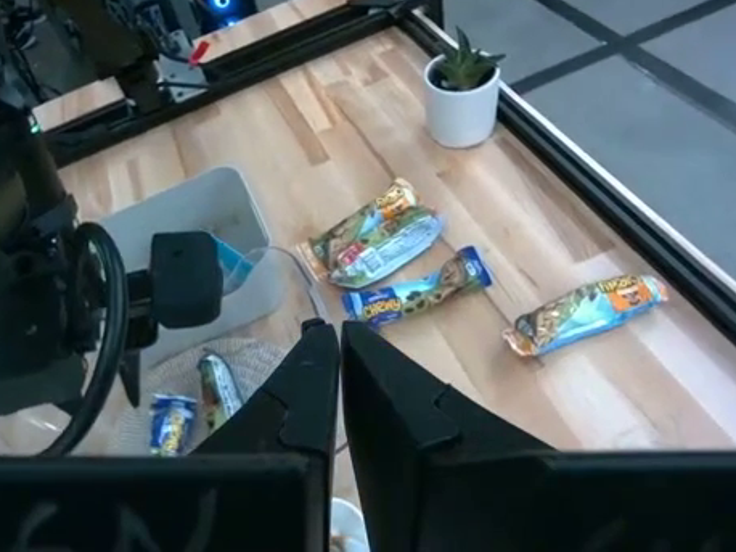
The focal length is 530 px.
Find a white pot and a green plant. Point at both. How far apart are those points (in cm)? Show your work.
White pot: pixel (458, 110), depth: about 53.2 cm
Green plant: pixel (466, 68), depth: about 52.2 cm
Difference in the image plane: about 4.0 cm
Depth difference = 53.2 - 52.2 = 1.0 cm
Straight-line distance = sqrt(difference in the image plane^2 + depth difference^2) = sqrt(4.0^2 + 1.0^2) = 4.1 cm
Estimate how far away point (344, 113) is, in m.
0.65
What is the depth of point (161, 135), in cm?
71.2
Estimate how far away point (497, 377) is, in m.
0.41
